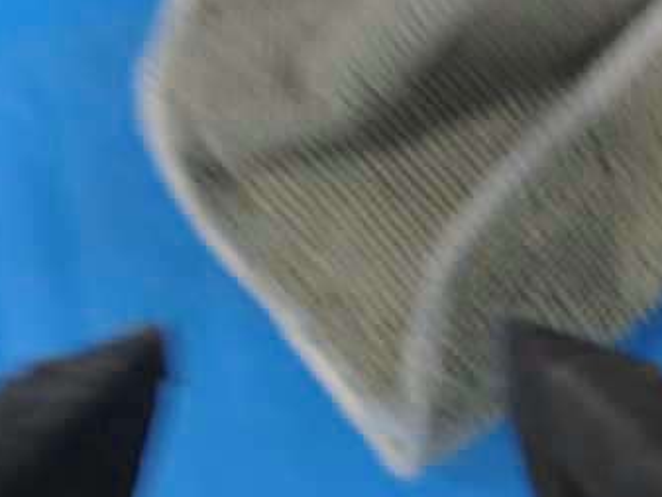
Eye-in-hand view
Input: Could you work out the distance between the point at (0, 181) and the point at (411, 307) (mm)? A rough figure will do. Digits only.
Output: 84
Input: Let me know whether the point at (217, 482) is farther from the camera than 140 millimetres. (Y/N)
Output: Y
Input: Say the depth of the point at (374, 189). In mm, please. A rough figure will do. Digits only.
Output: 232
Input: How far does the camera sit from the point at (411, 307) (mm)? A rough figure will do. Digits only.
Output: 229
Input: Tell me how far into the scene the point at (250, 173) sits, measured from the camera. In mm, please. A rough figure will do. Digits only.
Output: 235
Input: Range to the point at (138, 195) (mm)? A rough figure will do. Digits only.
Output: 244
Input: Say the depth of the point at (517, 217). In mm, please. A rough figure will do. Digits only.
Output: 227
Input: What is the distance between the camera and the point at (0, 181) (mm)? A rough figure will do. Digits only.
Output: 248
